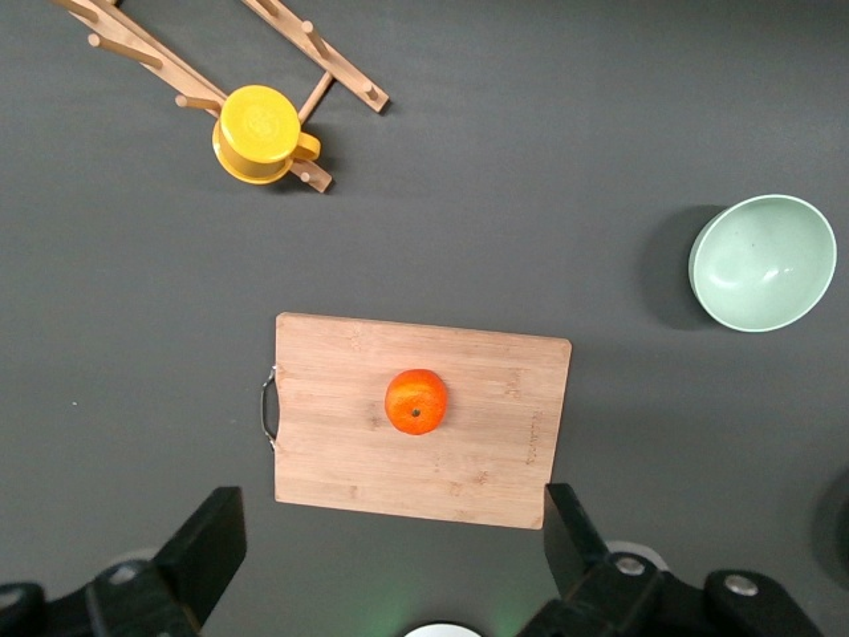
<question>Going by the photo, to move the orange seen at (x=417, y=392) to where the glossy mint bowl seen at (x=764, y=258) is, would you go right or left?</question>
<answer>right</answer>
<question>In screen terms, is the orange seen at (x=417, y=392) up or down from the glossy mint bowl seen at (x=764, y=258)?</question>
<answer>down</answer>
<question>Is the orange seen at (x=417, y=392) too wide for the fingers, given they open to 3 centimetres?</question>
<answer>yes</answer>
